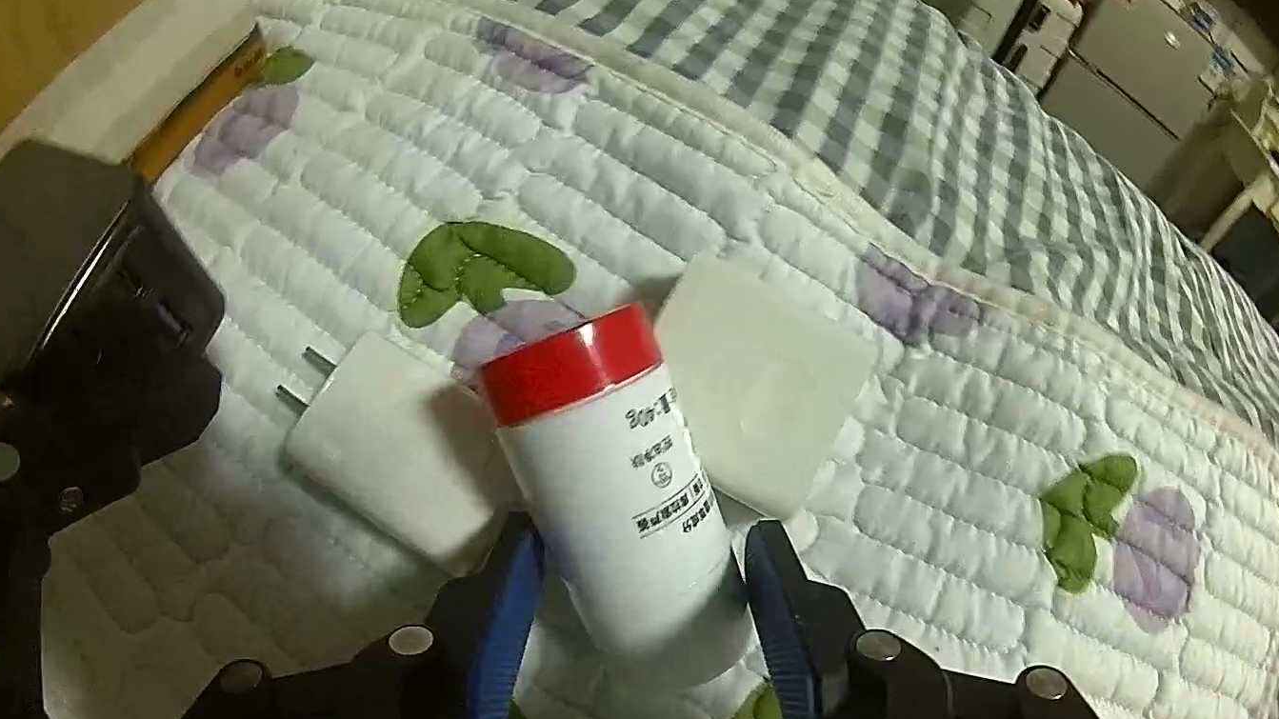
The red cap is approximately 12 millimeters in width.
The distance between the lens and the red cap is 94 millimeters.
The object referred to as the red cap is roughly 31 millimeters long.
